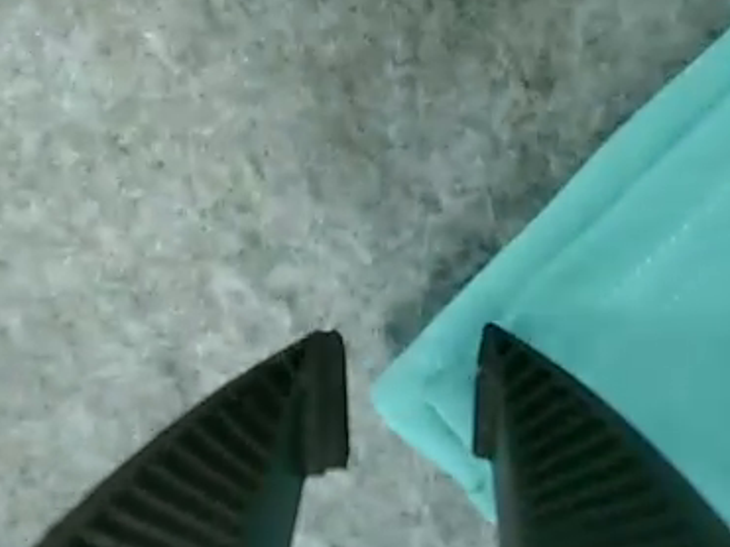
[INFO] farther target (the surface at column 365, row 522, the surface at column 223, row 103): surface at column 365, row 522
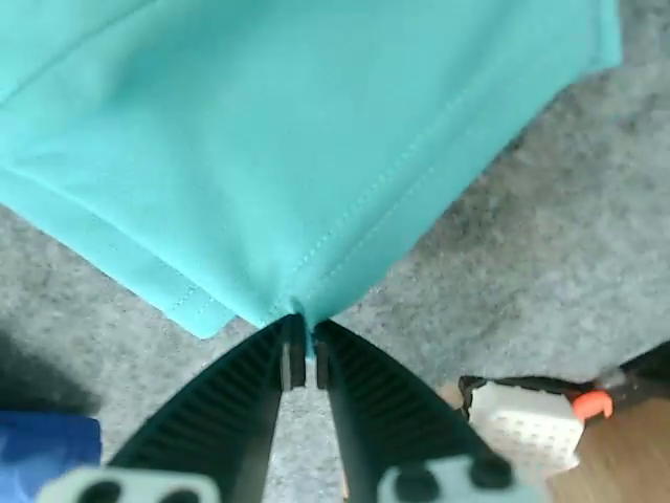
[INFO] farther target (the surface at column 142, row 449, the surface at column 424, row 33): surface at column 424, row 33
